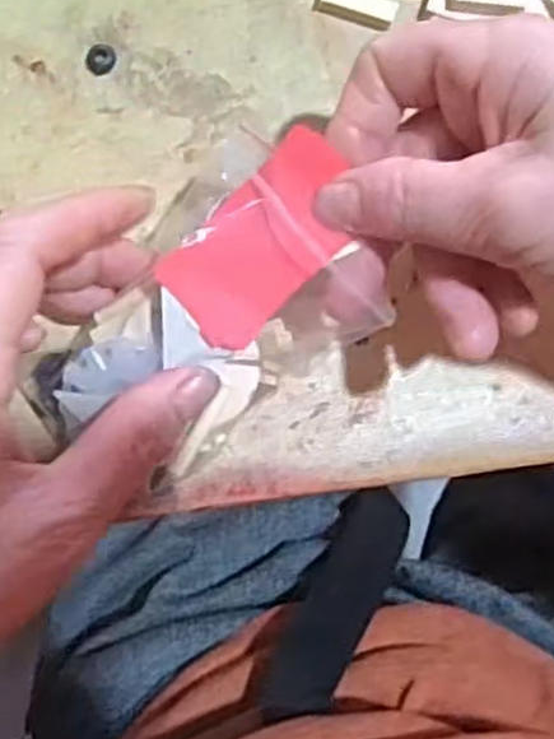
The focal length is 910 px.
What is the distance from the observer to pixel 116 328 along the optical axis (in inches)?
10.82

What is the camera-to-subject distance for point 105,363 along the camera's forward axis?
27.1cm

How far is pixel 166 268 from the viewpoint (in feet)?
0.849

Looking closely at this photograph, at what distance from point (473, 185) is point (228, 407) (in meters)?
0.097

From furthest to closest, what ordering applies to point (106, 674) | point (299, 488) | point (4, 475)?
point (106, 674) → point (299, 488) → point (4, 475)

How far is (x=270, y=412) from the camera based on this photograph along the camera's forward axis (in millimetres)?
301

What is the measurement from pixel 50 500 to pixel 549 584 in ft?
1.143

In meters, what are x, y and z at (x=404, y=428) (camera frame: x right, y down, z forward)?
(0.042, 0.019, 0.305)

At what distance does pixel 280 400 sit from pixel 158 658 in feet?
0.628

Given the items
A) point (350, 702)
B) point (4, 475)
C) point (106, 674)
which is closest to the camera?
point (4, 475)

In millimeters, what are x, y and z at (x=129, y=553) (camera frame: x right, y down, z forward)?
(-76, 93, 474)

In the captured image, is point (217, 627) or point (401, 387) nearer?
point (401, 387)

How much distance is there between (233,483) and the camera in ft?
0.977

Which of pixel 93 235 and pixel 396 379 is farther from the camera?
pixel 396 379

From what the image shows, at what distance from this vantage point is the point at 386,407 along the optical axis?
30.5 centimetres

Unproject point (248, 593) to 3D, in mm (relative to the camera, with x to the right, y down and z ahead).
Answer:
(-14, 107, 454)

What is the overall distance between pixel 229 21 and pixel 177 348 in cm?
12.7

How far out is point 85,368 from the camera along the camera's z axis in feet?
0.894

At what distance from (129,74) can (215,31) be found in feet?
0.112

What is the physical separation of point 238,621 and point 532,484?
0.186 m

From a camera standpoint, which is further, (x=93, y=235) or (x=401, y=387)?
(x=401, y=387)

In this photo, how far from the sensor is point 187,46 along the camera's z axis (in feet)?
1.009

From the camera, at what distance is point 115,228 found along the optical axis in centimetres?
25.1
